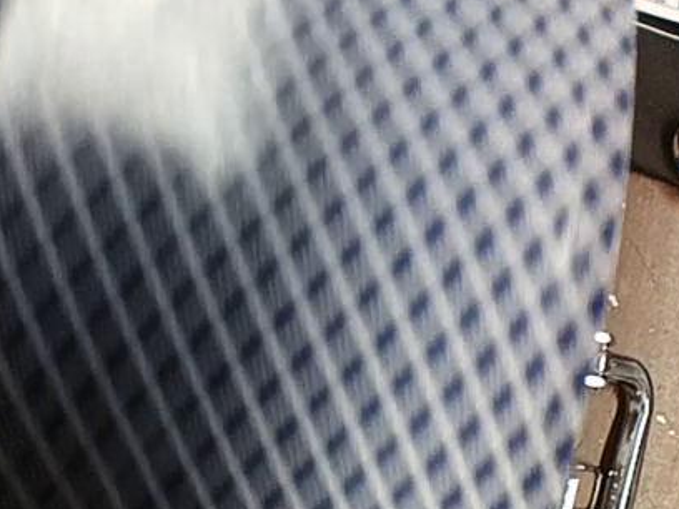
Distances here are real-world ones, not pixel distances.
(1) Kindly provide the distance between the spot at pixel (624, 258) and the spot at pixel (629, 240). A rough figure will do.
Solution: 8 mm.
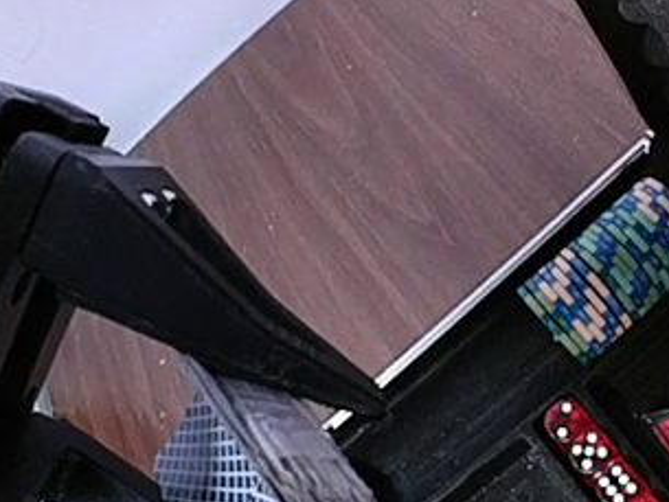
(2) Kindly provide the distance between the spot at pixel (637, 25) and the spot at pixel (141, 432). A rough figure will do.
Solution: 333 mm.
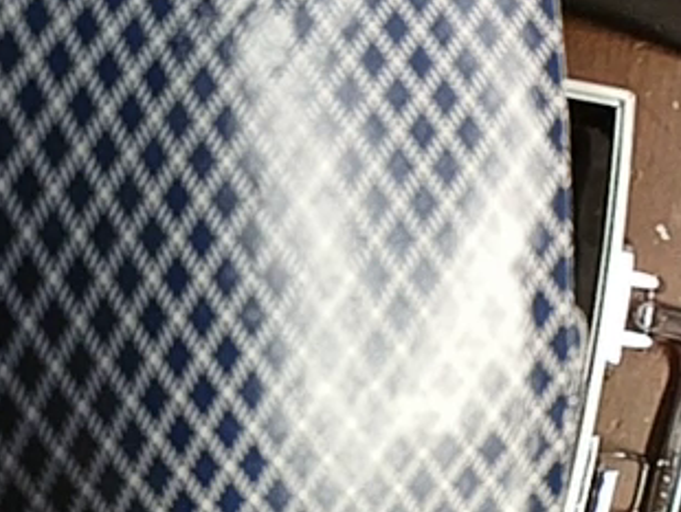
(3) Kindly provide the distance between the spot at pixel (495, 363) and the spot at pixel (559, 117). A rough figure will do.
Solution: 23 mm.
